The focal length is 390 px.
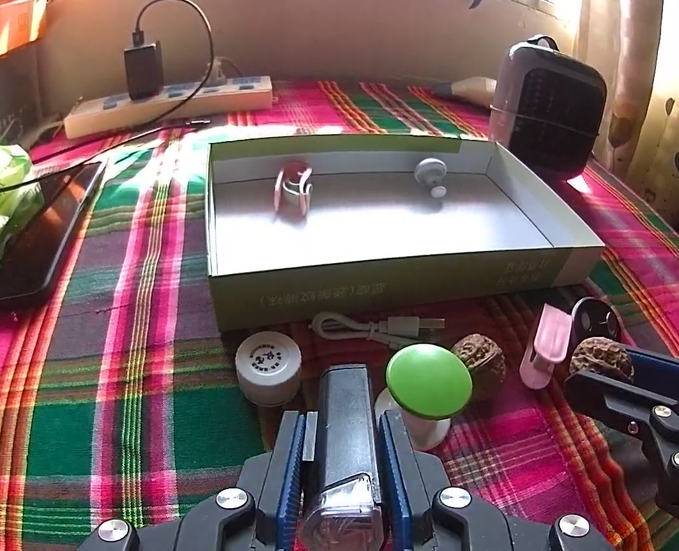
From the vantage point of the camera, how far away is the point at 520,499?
132 mm

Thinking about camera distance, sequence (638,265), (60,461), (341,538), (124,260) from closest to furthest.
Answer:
(341,538) < (60,461) < (124,260) < (638,265)

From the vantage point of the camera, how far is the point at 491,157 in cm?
32.7

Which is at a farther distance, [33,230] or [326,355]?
[33,230]

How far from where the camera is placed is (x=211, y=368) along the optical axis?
6.63 inches

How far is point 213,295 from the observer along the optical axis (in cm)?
16.6

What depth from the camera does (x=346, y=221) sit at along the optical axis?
10.23 inches

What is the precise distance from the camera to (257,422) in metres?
0.152

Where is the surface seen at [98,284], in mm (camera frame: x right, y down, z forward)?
(-142, 2, 202)

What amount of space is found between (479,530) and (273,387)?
0.100 metres

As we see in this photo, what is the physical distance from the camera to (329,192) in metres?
0.284

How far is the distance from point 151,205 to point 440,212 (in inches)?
8.32

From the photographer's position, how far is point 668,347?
0.678 ft

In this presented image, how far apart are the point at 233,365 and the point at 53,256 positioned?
148 millimetres

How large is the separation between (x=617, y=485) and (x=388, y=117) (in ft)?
1.406

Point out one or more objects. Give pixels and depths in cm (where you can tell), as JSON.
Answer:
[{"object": "white knob", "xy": [431, 173], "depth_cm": 29.2}, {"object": "pink clip", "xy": [292, 189], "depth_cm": 26.4}, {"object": "black bar-shaped light", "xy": [345, 431], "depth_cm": 10.4}, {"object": "phone", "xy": [35, 237], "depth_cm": 22.7}, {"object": "white cable", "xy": [373, 327]}, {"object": "open green-and-white box", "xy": [393, 278], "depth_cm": 18.8}]

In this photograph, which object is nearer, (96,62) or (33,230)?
(33,230)

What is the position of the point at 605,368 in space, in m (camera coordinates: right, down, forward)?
(0.113, 0.036, 0.136)
